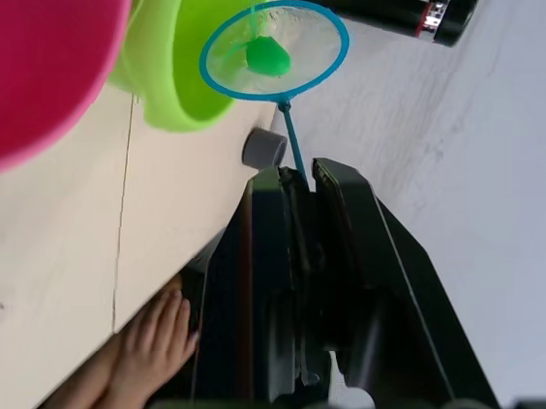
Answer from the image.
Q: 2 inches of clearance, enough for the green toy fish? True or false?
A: True.
